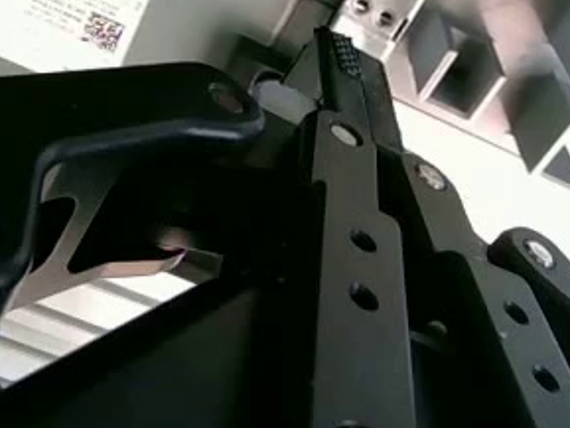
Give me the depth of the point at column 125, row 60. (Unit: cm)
21.8 centimeters
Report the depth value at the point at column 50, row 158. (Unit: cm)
9.0 centimeters
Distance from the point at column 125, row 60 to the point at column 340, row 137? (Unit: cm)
11.2 centimeters
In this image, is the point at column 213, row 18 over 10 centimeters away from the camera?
Yes
